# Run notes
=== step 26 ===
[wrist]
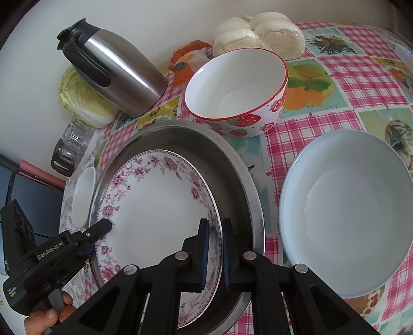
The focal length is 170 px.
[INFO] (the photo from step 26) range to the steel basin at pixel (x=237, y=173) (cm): 11.3
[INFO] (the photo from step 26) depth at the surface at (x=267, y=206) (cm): 14.9
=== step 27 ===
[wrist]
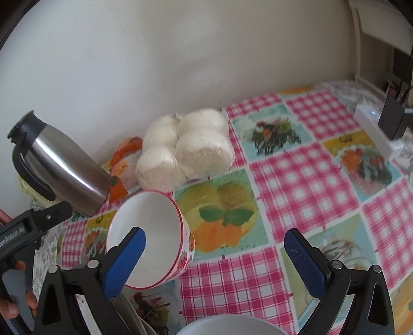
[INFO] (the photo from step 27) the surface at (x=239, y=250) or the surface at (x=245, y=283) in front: surface at (x=245, y=283)
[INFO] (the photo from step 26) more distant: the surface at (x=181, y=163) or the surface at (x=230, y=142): surface at (x=230, y=142)
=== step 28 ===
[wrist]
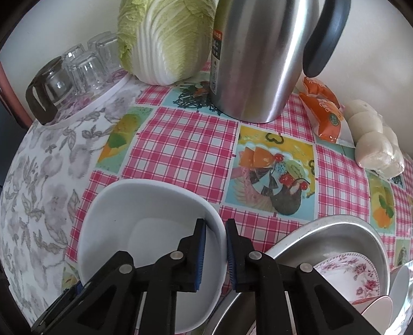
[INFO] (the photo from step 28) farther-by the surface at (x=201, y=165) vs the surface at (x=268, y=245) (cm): 3.9
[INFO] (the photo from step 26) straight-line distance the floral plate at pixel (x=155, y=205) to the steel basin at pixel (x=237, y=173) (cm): 10.6
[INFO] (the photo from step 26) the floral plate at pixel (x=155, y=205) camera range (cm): 17.5
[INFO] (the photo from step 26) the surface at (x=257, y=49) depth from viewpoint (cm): 15.2
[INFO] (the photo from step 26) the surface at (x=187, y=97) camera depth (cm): 17.4
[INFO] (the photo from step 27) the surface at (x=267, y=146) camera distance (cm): 25.2
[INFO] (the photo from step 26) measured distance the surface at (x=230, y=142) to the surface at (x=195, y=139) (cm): 6.3
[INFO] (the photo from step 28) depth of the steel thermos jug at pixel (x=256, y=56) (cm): 14.8
